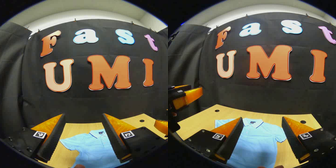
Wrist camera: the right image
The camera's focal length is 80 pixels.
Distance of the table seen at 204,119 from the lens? ~18.6 in
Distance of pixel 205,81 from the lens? ~28.3 in
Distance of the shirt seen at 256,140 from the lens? ~11.9 in
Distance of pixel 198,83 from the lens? ~26.7 in
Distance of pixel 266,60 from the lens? ~21.3 in
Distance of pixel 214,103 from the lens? ~30.8 in
